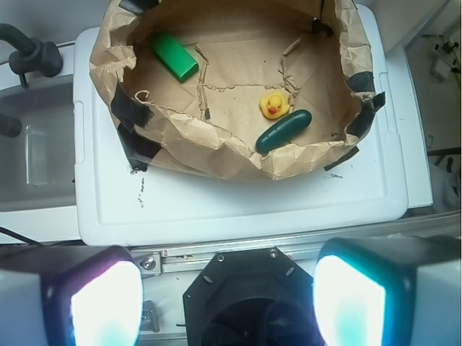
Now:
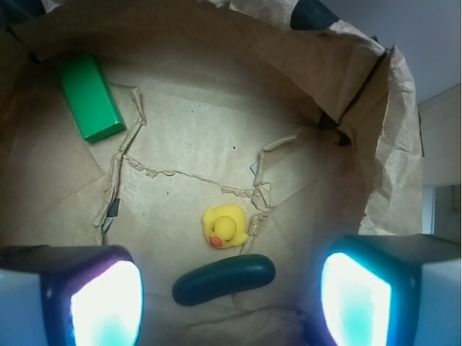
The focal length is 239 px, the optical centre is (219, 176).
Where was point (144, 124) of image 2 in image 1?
[208, 63]
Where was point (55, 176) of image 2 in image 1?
[167, 107]
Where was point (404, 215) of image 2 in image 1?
[356, 38]
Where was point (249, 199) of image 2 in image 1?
[283, 88]
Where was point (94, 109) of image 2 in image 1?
[180, 60]
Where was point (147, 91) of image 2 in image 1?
[203, 45]
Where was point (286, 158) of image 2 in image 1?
[298, 57]
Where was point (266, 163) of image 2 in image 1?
[287, 63]
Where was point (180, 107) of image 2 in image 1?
[225, 47]
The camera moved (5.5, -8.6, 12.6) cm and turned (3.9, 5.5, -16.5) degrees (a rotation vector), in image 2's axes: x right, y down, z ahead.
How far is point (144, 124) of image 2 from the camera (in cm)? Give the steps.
Match in image 1: (208, 63)
Lens distortion: small
Corrected for the turn = (208, 63) rotated by (-3.9, -5.5, 16.5) degrees = (215, 80)
Disparity in x = 215 - 144 = 71 px
Pixels from centre = 215 - 219 = -4 px
Depth = (focal length · move right - pixels from centre · move ahead) / disparity = (239 · 5.5 - (-4) · 12.6) / 71 = (1314.5 - (-50.4)) / 71 = 1364.9 / 71 = 19.2 cm
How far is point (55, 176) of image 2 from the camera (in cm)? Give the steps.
Match in image 1: (167, 107)
Lens distortion: too large to triangulate
Depth by eye ≈ 17.4 cm
